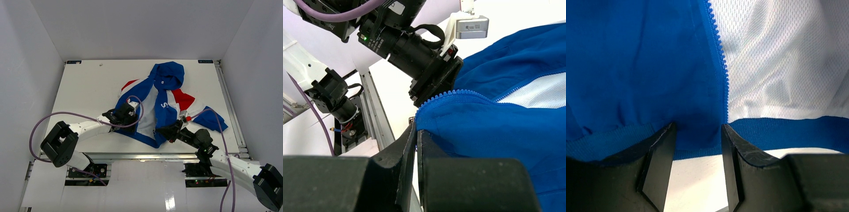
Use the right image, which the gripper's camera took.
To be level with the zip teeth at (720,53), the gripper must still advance 0.035 meters.
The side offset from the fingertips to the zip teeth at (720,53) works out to 0.018 meters right.
